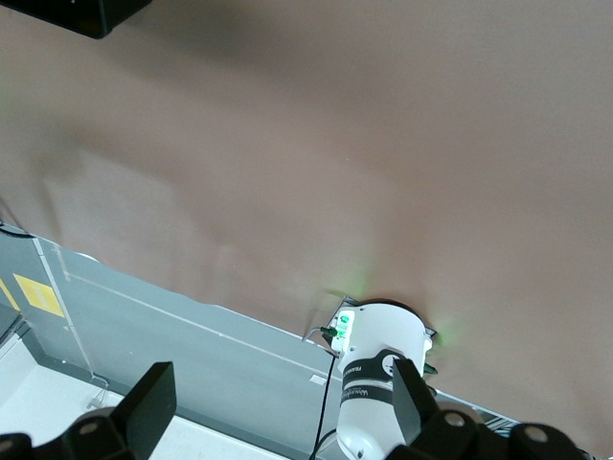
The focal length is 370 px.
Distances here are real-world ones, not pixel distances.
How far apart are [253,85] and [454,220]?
324mm

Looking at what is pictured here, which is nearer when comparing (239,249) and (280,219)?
(280,219)

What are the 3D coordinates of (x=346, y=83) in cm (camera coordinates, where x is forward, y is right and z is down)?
(42.7, 4.3, -17.1)

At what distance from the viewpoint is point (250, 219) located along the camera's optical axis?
623 millimetres

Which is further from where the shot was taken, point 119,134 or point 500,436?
point 119,134

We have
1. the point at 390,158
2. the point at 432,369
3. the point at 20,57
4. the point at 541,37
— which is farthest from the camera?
the point at 432,369

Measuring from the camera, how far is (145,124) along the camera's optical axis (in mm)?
544

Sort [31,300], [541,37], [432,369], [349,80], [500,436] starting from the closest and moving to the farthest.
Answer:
[500,436] < [541,37] < [349,80] < [432,369] < [31,300]

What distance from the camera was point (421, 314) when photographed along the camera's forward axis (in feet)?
2.215

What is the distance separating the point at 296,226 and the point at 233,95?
0.740ft

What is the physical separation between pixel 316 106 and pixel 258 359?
9.006ft

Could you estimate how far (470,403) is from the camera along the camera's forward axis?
84.3cm

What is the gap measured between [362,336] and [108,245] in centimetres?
56.9

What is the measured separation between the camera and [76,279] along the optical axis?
283.1 cm

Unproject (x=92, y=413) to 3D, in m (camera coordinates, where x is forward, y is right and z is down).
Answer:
(0.115, -0.068, 0.057)

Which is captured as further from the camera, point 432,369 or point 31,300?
point 31,300

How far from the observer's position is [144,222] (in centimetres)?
70.8

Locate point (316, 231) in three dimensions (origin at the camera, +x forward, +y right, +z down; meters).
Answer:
(0.601, 0.012, 0.000)

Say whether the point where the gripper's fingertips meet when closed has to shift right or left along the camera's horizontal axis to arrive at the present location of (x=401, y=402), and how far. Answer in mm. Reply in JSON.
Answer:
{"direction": "right", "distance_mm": 45}

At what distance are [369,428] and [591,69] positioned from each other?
0.508 metres

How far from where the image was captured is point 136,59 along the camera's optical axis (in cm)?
47.7

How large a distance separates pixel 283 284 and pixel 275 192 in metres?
0.226

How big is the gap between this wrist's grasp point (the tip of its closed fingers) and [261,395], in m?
3.540

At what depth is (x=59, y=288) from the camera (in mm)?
3042

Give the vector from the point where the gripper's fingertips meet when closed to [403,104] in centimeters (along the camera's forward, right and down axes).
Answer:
(26.2, 12.0, -20.6)

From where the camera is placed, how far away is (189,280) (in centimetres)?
80.4

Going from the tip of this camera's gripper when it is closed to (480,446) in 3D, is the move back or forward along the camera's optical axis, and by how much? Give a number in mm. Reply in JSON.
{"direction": "back", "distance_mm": 67}
